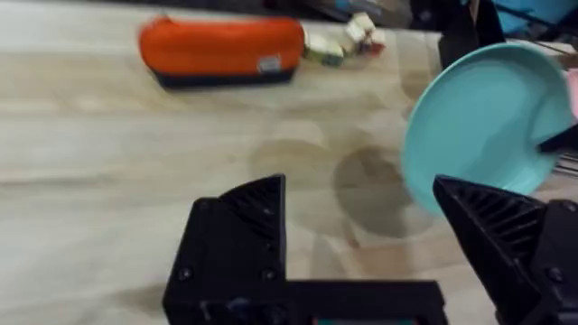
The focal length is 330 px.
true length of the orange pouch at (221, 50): 23 centimeters
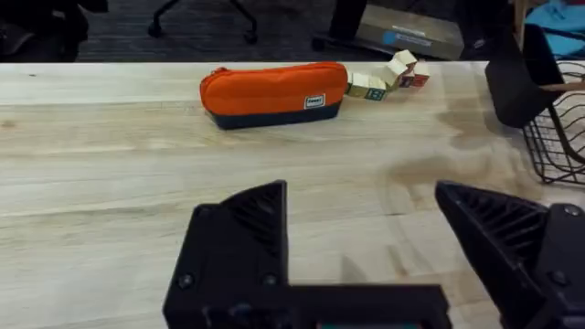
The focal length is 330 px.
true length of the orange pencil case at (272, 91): 23 centimeters
